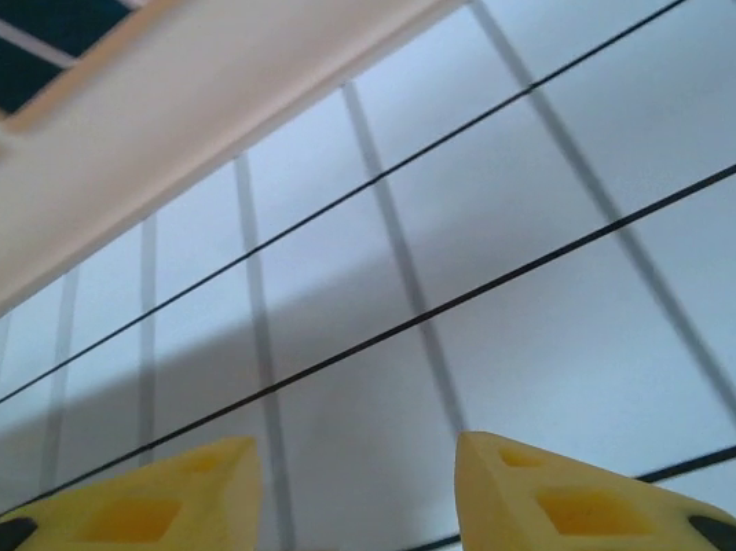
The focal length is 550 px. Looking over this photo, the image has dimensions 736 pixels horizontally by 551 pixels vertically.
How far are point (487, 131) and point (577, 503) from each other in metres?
0.260

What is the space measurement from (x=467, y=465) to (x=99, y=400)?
0.366 metres

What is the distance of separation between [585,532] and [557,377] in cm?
16.9

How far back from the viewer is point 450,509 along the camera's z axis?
0.763ft

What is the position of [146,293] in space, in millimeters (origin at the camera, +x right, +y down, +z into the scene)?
(-168, 14, 405)

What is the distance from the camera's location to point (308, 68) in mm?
410

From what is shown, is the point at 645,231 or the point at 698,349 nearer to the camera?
the point at 698,349

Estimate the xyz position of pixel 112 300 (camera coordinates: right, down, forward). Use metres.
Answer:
(-0.204, 0.020, 0.425)

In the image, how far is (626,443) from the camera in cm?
21.1

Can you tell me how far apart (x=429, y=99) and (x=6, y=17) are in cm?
27.9

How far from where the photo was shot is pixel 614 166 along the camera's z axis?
258 millimetres

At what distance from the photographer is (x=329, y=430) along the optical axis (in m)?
0.277

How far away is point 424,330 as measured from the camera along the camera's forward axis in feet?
0.898

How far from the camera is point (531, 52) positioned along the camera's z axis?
1.020 feet

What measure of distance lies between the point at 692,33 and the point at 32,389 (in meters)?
0.508

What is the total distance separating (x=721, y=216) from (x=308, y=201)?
0.739 feet

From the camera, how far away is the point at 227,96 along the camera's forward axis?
0.416 meters

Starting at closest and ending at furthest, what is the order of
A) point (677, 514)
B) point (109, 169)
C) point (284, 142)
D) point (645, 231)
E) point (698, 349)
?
point (677, 514)
point (698, 349)
point (645, 231)
point (284, 142)
point (109, 169)

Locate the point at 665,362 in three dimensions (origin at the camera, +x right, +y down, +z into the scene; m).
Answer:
(0.115, 0.034, 0.215)

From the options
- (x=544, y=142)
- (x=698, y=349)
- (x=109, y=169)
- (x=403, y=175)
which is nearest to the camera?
(x=698, y=349)

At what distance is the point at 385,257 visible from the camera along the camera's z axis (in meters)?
0.305

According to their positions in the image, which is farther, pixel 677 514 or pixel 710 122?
pixel 710 122
